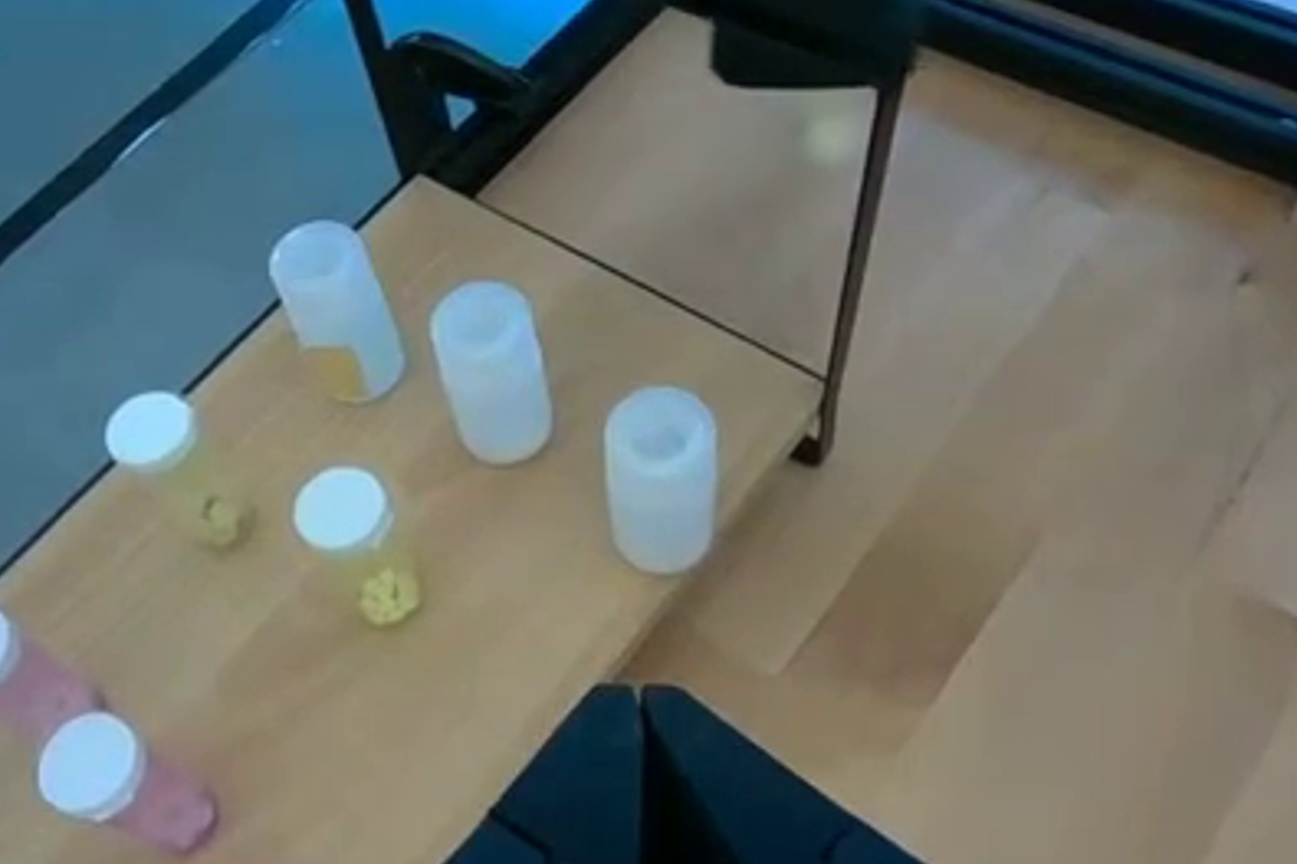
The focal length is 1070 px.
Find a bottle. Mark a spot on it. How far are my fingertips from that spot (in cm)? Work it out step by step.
Where the fingertips would meet: pixel (636, 747), depth ≈ 11.0 cm
Bottle: pixel (487, 353), depth ≈ 32.5 cm
Forward = object depth − fingertip depth = 32.5 − 11.0 = 21.5 cm
Right of the fingertips ≈ -2.6 cm
Down from the fingertips ≈ -8.3 cm
Total distance = √(forward² + right² + down²) = √(21.5² + (-2.6)² + (-8.3)²) = 23.2 cm
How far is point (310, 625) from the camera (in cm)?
35.5
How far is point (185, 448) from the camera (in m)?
0.322
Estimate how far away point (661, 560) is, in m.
0.339
